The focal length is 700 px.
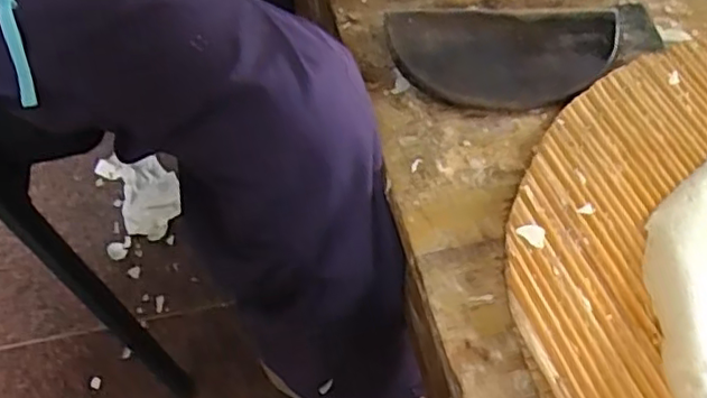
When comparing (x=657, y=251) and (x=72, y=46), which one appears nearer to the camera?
(x=657, y=251)

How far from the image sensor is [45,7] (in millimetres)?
488

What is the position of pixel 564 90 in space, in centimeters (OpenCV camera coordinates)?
(15.1, -7.6, 52.5)

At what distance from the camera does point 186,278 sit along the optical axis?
103.5cm

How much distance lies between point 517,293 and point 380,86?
208 mm

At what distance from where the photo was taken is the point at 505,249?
0.440 metres

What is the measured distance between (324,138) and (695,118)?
0.852ft

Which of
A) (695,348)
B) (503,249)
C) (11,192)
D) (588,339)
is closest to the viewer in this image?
(695,348)

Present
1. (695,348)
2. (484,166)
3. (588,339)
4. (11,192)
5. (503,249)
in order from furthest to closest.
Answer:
(11,192)
(484,166)
(503,249)
(588,339)
(695,348)

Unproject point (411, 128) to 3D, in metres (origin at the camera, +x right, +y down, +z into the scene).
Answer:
(0.042, -0.049, 0.522)

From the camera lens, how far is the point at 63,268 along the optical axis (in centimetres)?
65.5

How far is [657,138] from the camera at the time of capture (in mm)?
492

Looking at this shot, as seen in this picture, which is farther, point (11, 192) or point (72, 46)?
point (11, 192)

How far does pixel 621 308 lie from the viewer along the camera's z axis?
410 mm

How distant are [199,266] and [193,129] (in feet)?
1.980

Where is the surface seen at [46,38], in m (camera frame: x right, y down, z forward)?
(-0.213, -0.109, 0.496)

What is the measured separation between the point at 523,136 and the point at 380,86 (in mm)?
115

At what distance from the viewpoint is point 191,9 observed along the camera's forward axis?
467 mm

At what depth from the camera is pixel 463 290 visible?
1.428ft

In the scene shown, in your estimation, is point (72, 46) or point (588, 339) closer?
point (588, 339)

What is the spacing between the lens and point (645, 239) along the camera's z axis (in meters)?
0.434

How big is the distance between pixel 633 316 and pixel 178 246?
0.789 m

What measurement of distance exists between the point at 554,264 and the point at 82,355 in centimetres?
74.3
